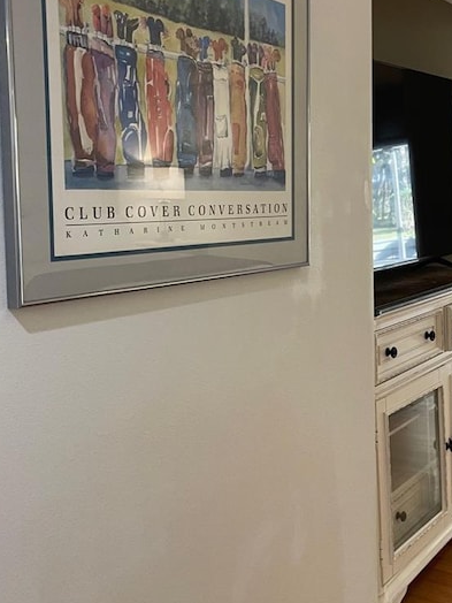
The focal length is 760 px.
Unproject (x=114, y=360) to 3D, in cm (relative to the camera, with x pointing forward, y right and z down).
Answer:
(133, -19, 10)

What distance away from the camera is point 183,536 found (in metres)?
1.51

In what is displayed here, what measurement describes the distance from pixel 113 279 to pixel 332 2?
998 mm

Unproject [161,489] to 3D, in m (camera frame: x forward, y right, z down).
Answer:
(1.45, -0.12, 0.35)

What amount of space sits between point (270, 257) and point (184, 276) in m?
0.29

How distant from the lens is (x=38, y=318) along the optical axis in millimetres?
1193

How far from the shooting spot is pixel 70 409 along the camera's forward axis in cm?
126

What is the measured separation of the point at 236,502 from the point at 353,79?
1094mm

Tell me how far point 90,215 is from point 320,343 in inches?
33.1

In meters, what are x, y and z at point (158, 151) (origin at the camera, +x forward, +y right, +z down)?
(1.35, -0.12, -0.27)

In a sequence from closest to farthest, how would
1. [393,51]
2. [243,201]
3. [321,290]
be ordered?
[243,201], [321,290], [393,51]

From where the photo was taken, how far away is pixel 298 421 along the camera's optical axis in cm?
184

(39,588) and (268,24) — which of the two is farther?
(268,24)

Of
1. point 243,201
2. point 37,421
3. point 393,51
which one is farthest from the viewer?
point 393,51

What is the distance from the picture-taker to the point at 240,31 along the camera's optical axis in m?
1.51

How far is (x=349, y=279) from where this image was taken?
1.99 meters

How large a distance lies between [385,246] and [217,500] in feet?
4.39

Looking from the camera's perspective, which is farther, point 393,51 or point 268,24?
point 393,51

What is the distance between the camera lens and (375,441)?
2181mm

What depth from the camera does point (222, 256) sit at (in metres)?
1.52

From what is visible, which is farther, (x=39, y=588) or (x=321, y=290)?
(x=321, y=290)

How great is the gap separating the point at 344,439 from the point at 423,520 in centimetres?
79

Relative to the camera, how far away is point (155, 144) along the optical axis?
4.41 ft
